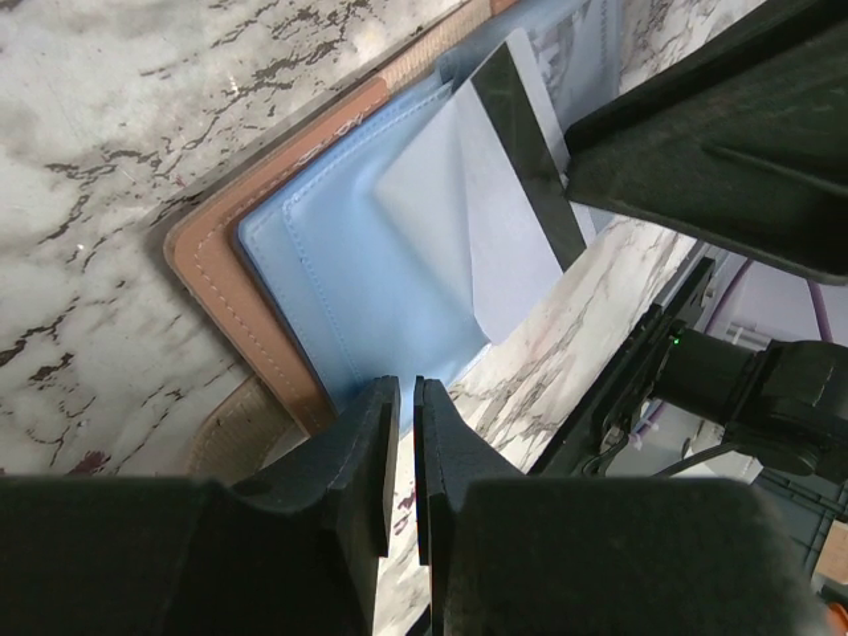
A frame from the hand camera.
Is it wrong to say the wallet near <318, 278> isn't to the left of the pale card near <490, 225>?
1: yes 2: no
1
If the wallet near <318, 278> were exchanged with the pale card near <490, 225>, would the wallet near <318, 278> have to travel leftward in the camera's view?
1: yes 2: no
2
